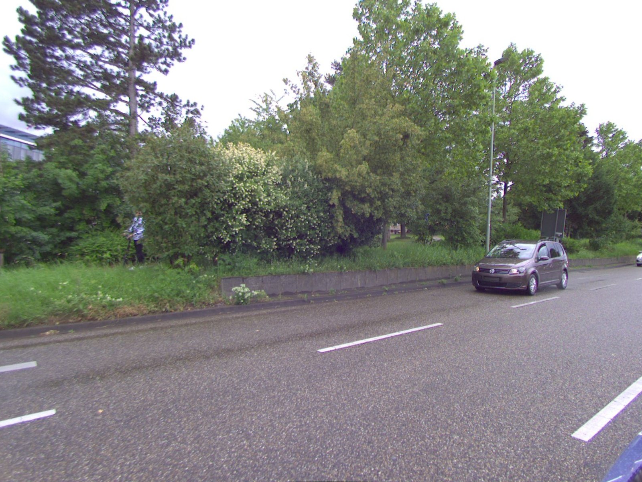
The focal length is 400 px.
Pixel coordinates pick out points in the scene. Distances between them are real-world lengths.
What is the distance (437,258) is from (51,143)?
15.3 m

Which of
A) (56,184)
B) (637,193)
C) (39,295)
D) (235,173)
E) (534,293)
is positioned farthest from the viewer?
(637,193)

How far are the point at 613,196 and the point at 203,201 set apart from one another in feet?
94.0

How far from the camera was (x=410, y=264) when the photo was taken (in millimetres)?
13177

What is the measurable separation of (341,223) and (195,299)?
5432mm

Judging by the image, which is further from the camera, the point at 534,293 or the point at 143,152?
the point at 534,293

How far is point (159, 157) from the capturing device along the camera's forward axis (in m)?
8.50

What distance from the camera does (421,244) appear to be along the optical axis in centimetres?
1585

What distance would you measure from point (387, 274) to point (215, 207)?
5.71m

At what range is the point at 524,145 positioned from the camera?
69.7 ft

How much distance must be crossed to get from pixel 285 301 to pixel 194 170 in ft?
11.3

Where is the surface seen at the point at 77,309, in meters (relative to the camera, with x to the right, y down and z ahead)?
(-4.10, 1.12, 6.84)

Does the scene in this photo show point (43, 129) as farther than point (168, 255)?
Yes

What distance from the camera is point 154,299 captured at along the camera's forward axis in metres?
7.70

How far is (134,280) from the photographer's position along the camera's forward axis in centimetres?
797

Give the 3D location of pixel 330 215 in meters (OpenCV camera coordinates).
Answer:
(0.26, -0.69, 10.98)

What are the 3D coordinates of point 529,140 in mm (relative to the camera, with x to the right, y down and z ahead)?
(10593, -4902, 19892)

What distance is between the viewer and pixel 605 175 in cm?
2664

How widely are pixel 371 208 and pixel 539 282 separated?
17.8ft

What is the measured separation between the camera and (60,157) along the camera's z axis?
15069mm

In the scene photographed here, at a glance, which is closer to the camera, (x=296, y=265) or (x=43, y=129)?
(x=296, y=265)

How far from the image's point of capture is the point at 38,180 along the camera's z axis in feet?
48.0

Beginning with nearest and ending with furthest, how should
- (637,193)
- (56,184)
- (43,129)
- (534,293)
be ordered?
(534,293) < (56,184) < (43,129) < (637,193)
